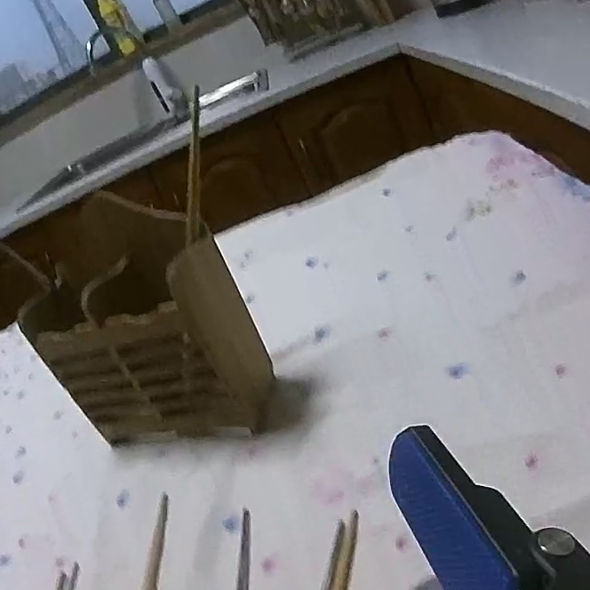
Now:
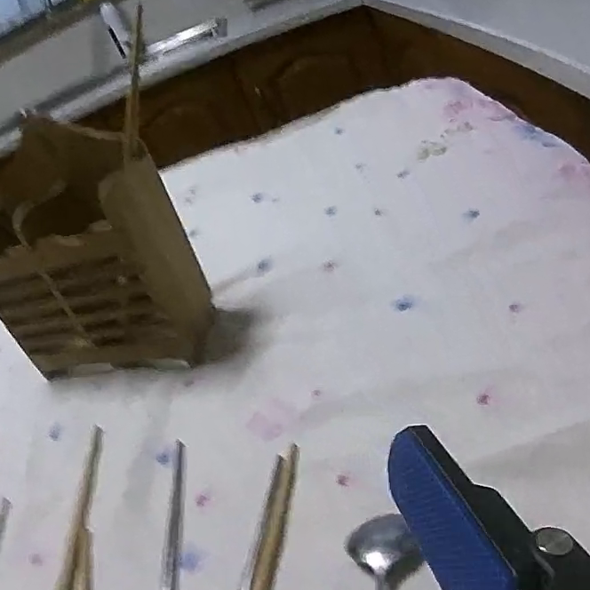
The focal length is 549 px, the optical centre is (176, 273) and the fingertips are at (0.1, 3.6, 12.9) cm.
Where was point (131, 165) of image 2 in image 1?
[193, 246]
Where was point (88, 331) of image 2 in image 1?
[153, 402]
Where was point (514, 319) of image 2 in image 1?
[560, 381]
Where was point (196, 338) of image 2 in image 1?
[258, 407]
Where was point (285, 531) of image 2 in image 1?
out of view
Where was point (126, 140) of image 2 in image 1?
[189, 222]
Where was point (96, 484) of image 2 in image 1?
[164, 550]
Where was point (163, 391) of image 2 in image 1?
[228, 460]
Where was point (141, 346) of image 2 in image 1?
[205, 416]
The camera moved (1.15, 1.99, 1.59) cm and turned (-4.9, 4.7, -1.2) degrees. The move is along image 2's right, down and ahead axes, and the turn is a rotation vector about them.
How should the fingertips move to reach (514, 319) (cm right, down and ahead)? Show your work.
Same point in image 1: (560, 381)
Lens distortion: too large to triangulate
Depth ≈ 26.9 cm
Right of the camera ≈ 19.3 cm
Down from the camera ≈ 2.6 cm
From the fingertips = (right, down, depth) − fingertips = (19.3, 2.6, 26.9) − (0.1, 3.6, 12.9) = (19.2, -1.0, 14.0) cm
Would the fingertips close on that exact spot? no
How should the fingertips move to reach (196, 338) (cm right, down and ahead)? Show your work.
Same point in image 1: (258, 407)
Lens distortion: too large to triangulate
Depth ≈ 38.0 cm
Right of the camera = (x − centre x) × depth ÷ focal length = (196 − 176) × 38.0 ÷ 549 = 1.4 cm
Down from the camera = (y − centre y) × depth ÷ focal length = (338 − 273) × 38.0 ÷ 549 = 4.5 cm
From the fingertips = (right, down, depth) − fingertips = (1.4, 4.5, 38.0) − (0.1, 3.6, 12.9) = (1.3, 0.9, 25.1) cm
Would the fingertips close on that exact spot? no
